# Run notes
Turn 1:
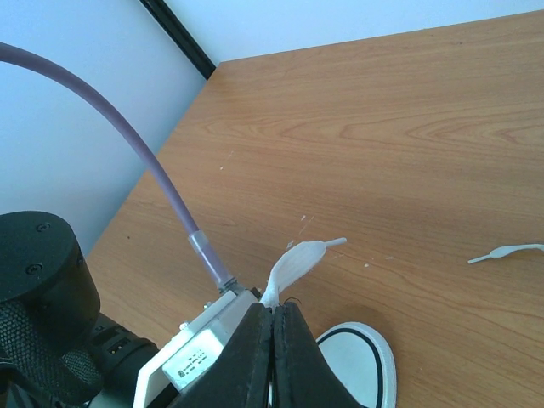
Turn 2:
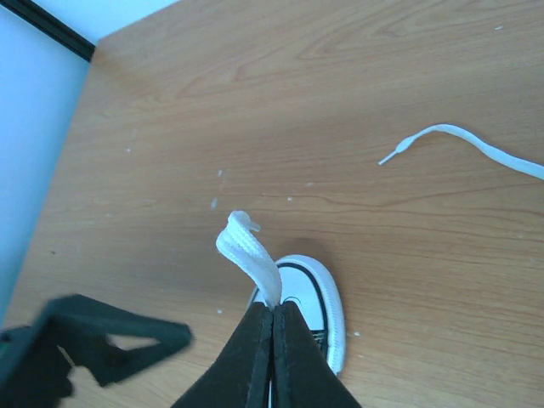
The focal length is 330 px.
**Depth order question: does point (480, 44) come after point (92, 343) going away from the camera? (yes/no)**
Yes

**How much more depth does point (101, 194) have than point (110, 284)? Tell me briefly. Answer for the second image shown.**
0.076 metres farther.

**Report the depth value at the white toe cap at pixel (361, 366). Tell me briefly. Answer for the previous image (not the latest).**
About 0.265 metres from the camera.

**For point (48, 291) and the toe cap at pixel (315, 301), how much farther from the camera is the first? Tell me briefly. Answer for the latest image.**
0.263 metres behind.

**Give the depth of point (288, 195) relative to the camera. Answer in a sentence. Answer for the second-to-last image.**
Its depth is about 0.459 metres.

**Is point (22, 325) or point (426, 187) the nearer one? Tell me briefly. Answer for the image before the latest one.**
Closer: point (22, 325)

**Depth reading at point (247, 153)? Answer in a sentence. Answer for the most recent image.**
The depth is 0.391 metres.

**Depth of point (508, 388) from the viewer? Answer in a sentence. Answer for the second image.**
It's roughly 0.214 metres from the lens.

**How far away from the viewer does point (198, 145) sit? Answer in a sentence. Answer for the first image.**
Point (198, 145) sits about 0.647 metres away.

